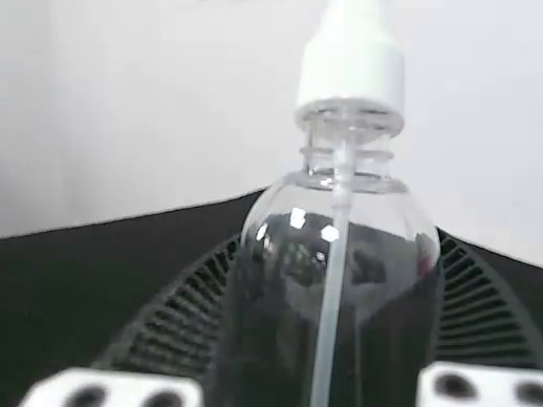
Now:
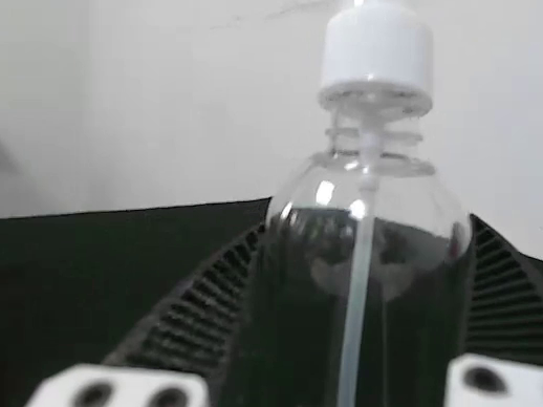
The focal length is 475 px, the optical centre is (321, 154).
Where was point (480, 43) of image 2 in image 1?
[445, 30]
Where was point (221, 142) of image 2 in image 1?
[199, 127]
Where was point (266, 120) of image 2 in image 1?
[241, 105]
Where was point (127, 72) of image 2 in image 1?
[99, 56]
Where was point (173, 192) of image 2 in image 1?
[156, 176]
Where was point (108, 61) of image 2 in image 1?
[79, 44]
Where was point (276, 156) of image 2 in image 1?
[253, 141]
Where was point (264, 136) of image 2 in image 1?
[240, 122]
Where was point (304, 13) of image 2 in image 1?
out of view
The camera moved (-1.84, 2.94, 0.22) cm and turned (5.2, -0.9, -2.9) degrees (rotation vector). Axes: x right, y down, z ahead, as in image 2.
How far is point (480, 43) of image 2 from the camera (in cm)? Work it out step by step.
Same point in image 1: (445, 30)
Lens distortion: small
Without the rotation = (445, 30) rotated by (-5.2, 0.9, 2.9) degrees = (456, 81)
Disparity in y = 81 - 43 = 38 px
Pixels from centre = 81 - 154 = -73 px
Depth = (focal length * move down - pixels from centre * move ahead) / disparity = (475 * 2.94 - (-73) * 0.22) / 38 = (1396.5 - (-16.06)) / 38 = 1412.56 / 38 = 37.2 cm
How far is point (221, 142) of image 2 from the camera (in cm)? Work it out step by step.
Same point in image 1: (199, 127)
Lens distortion: small
Without the rotation = (199, 127) rotated by (-5.2, 0.9, 2.9) degrees = (208, 164)
Disparity in y = 164 - 142 = 22 px
Pixels from centre = 164 - 154 = 10 px
Depth = (focal length * move down - pixels from centre * move ahead) / disparity = (475 * 2.94 - 10 * 0.22) / 22 = (1396.5 - 2.2) / 22 = 1394.3 / 22 = 63.4 cm
